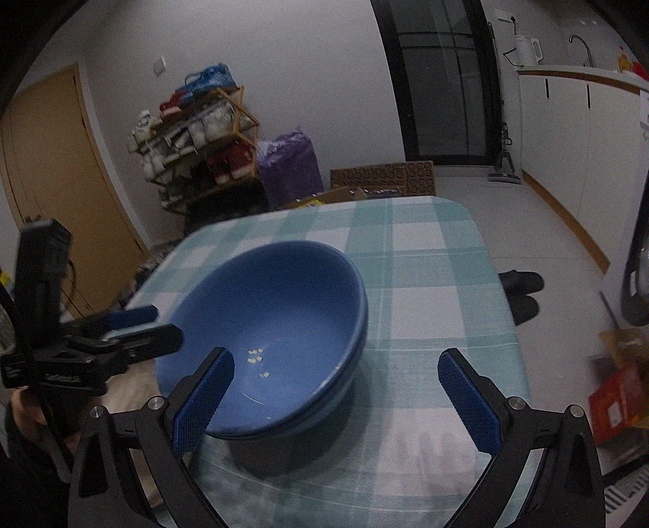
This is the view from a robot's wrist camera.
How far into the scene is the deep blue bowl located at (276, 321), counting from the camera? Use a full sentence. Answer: The z-distance from the camera to the deep blue bowl located at (276, 321) is 0.245 m.
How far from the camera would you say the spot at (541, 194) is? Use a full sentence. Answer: The spot at (541, 194) is at a depth of 1.152 m.
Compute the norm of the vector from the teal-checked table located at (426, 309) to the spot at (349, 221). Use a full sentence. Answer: Going straight from the teal-checked table located at (426, 309) to the spot at (349, 221) covers 0.240 m.
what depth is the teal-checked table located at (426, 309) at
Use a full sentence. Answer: The scene depth at the teal-checked table located at (426, 309) is 0.257 m.
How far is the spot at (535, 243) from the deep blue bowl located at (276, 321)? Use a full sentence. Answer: The distance from the spot at (535, 243) to the deep blue bowl located at (276, 321) is 1.216 m.
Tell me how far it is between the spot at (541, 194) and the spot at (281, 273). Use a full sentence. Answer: Going straight from the spot at (541, 194) to the spot at (281, 273) covers 1.776 m.
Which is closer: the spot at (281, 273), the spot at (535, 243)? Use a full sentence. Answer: The spot at (281, 273) and the spot at (535, 243) differ in depth, and the closer of them is the spot at (281, 273).
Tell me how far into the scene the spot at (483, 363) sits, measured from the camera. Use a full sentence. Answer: The camera is separated from the spot at (483, 363) by 0.191 m.
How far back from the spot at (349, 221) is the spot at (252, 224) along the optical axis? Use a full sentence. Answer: Measured from the camera, the spot at (252, 224) sits behind the spot at (349, 221) by 0.094 m.
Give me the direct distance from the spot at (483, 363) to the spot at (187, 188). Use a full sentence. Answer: The straight-line distance between the spot at (483, 363) and the spot at (187, 188) is 1.343 m.
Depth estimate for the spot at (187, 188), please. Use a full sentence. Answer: The range from the camera to the spot at (187, 188) is 1.035 m.
